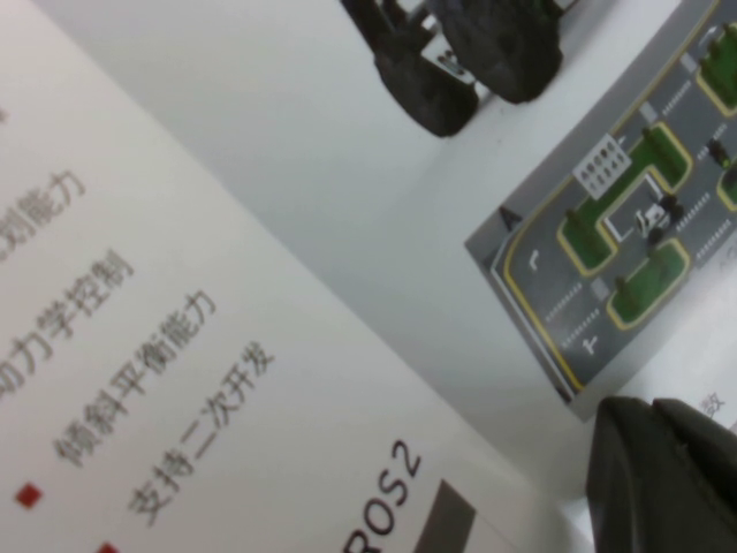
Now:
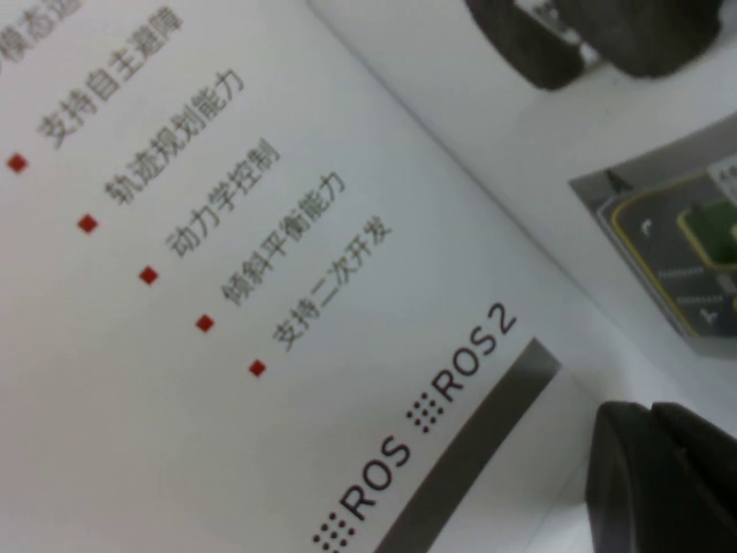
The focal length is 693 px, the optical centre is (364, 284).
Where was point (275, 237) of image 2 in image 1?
[130, 371]
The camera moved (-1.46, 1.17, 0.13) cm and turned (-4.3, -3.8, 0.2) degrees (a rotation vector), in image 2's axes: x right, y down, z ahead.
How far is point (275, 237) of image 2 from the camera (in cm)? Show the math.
Match in image 1: (130, 371)
Lens distortion: small
Corrected for the turn = (130, 371) rotated by (4.3, 3.8, -0.2) degrees = (182, 318)
Parallax in x = 182 - 275 = -93 px
Pixels from centre = 182 - 364 = -182 px
Depth = (focal length * move right - pixels from centre * move ahead) / parallax = (693 * (-1.46) - (-182) * 0.13) / (-93) = (-1011.78 - (-23.66)) / (-93) = -988.12 / (-93) = 10.6 cm
